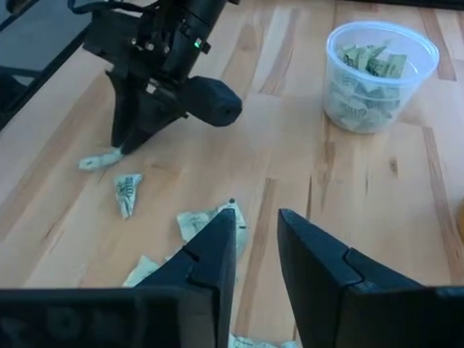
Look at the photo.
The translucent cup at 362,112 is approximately 8.6 cm in width.
